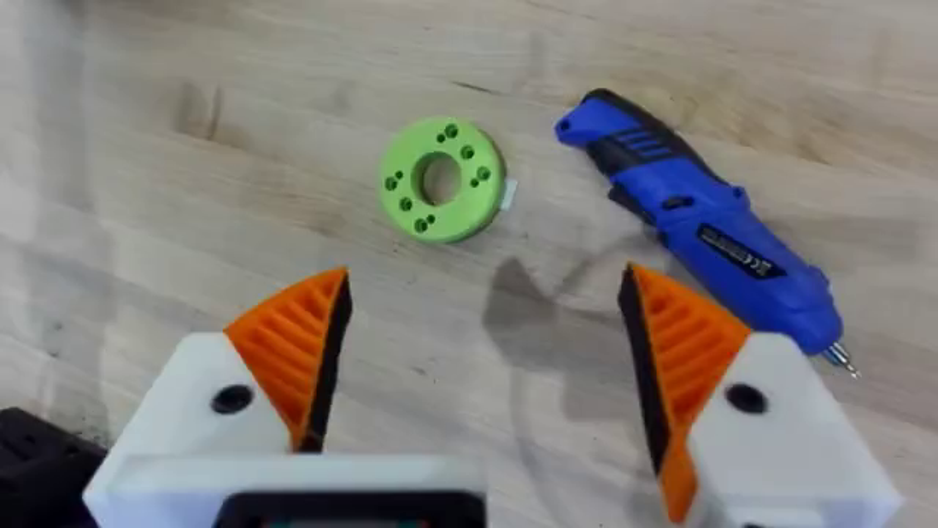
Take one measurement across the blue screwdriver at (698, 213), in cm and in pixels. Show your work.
Physical span ≈ 22.2 cm
Edges: (580, 103), (849, 355)
Span in the image = √((849 - 580)² + (355 - 103)²) = 369 px
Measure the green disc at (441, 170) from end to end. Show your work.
Physical span ≈ 8.7 cm
Edges: (441, 118), (441, 241)
Span in the image = 241 - 118 = 123 px
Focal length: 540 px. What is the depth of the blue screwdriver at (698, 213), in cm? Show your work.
Depth = focal length × physical span / span in the image = 540 × 22.2 / 369 = 32.5 cm
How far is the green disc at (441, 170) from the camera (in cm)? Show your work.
Depth = focal length × physical span / span in the image = 540 × 8.7 / 123 = 38.2 cm
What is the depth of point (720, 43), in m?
0.349
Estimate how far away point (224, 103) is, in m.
0.448
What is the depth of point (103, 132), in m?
0.481
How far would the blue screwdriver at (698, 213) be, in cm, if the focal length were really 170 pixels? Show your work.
Depth = focal length × physical span / span in the image = 170 × 22.2 / 369 = 10.2 cm
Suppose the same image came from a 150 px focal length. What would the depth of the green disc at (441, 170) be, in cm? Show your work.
Depth = focal length × physical span / span in the image = 150 × 8.7 / 123 = 10.6 cm
